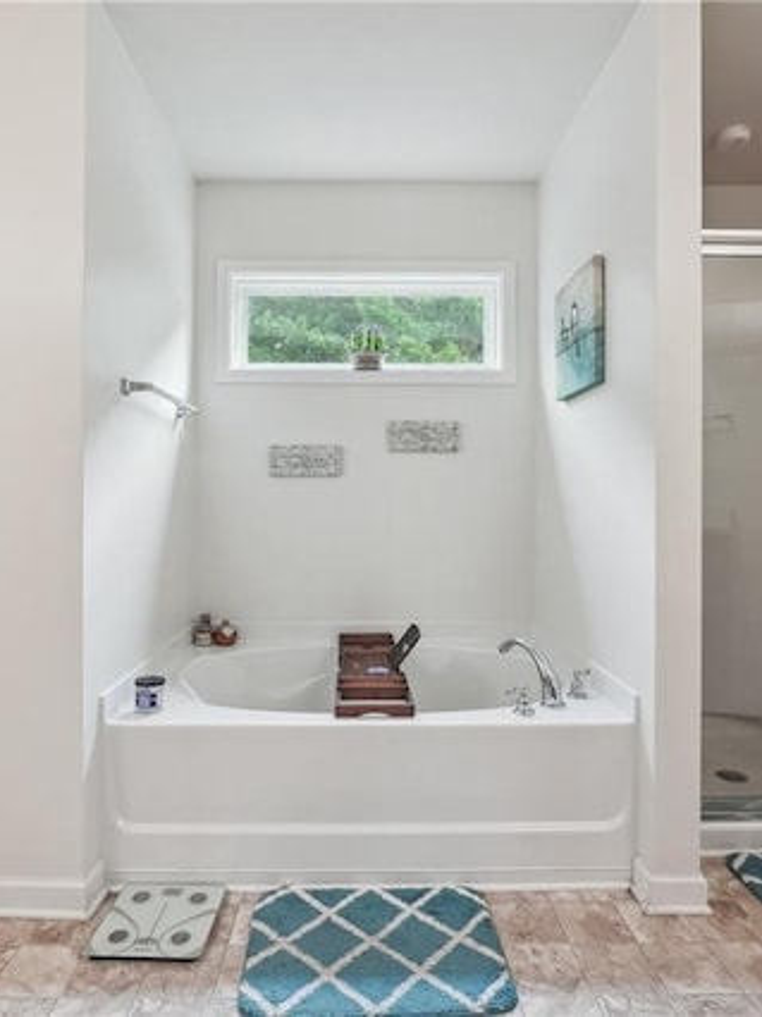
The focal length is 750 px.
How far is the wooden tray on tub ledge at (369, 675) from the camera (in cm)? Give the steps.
Edge pixels: (374, 631), (374, 716)
Real size ≈ 26.7 cm
Size in pixels = 716 - 631 = 85 px
Distance = focal length × real size / size in pixels = 750 × 26.7 / 85 = 235.6 cm
